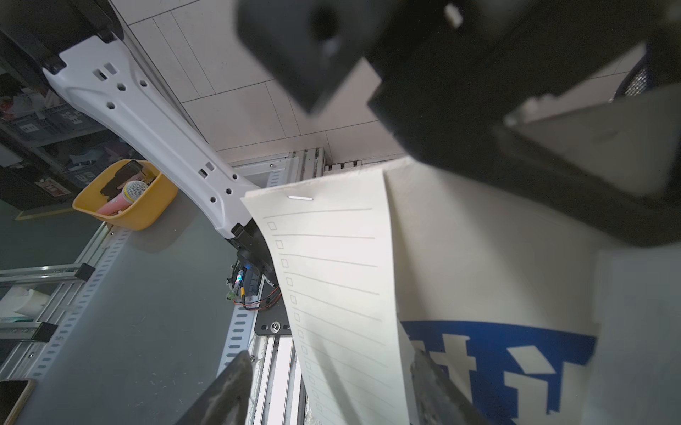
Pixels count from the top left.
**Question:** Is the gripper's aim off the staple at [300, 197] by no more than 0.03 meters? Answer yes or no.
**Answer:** No.

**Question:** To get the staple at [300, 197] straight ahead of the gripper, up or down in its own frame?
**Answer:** up

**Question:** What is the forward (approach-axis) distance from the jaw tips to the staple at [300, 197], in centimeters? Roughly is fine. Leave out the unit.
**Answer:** 4

